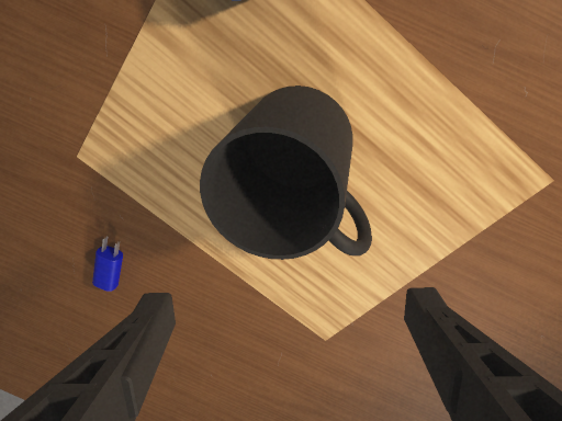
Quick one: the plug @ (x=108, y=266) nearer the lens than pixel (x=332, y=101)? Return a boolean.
false
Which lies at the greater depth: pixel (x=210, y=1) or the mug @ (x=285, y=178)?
the mug @ (x=285, y=178)
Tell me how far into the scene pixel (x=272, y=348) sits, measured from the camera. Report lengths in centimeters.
roughly 42.7 centimeters
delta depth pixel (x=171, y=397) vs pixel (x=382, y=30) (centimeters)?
roughly 25.1 centimeters
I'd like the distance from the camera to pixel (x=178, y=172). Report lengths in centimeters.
roughly 34.2 centimeters
